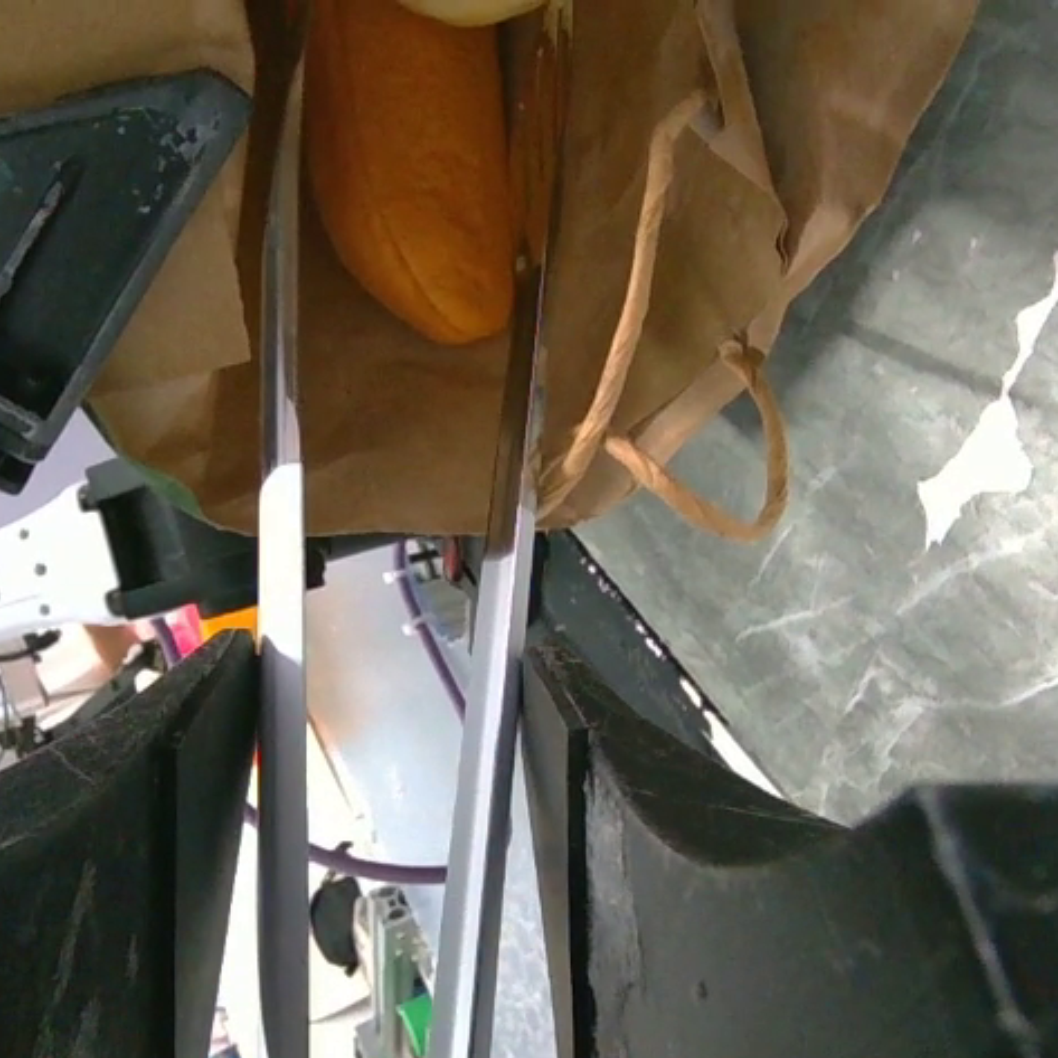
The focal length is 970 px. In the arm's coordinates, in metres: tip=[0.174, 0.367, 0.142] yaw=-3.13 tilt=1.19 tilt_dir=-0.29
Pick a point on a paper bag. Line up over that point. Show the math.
Paper bag: at (813, 72)
Spot straight below the gripper: (1016, 483)
Gap right in the picture ≈ -0.060 m
Gap up in the picture ≈ 0.068 m
Picture right, in the arm's axes = (cos(yaw), sin(yaw)) = (cos(-3.13), sin(-3.13)) = (-1.000, -0.012)
Picture up, in the arm's axes = (-sin(yaw), cos(yaw)) = (0.012, -1.000)
Move = gap right × picture right + gap up × picture up = -0.060 × (-1.000, -0.012) + 0.068 × (0.012, -1.000) = (0.061, -0.067) m
Goal = tip + move = (0.174, 0.367) + (0.061, -0.067) = (0.235, 0.300) m
Distance to move = √(0.061² + (-0.067)²) = 0.091 m
Lined up before moving (within 0.02 m)? 0.091 ≥ 0.02, so no
